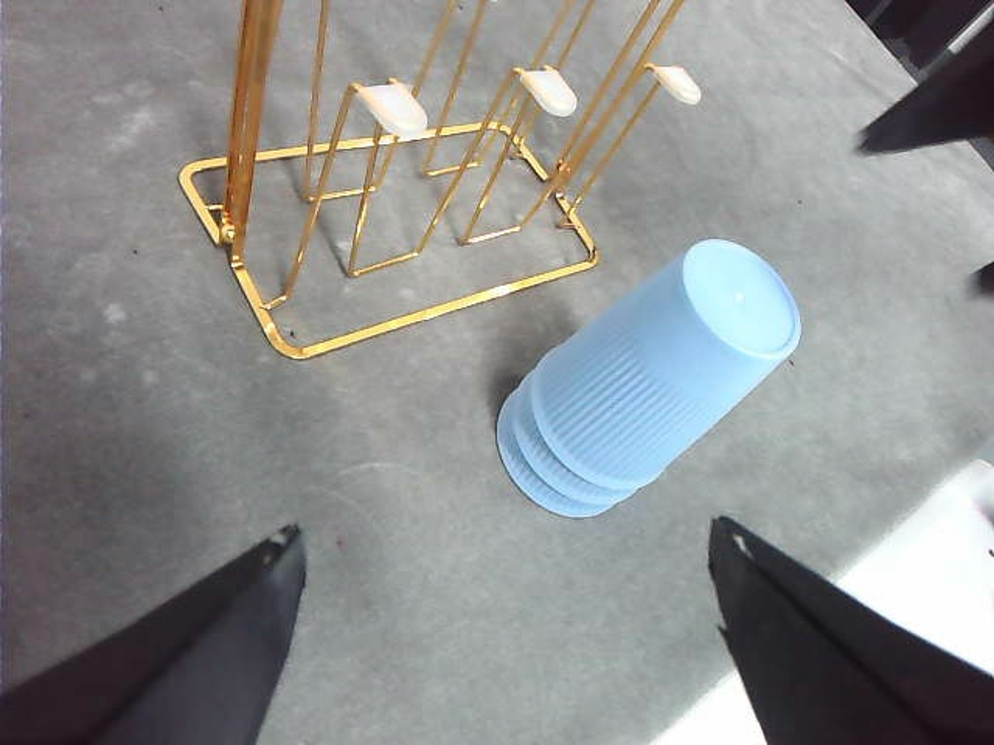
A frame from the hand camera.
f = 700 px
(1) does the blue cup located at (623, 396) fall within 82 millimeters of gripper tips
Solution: No
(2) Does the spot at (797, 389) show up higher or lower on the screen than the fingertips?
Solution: Higher
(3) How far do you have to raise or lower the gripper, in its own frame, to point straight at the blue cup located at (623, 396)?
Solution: Down 43 millimeters
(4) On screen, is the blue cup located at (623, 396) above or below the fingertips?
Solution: Above
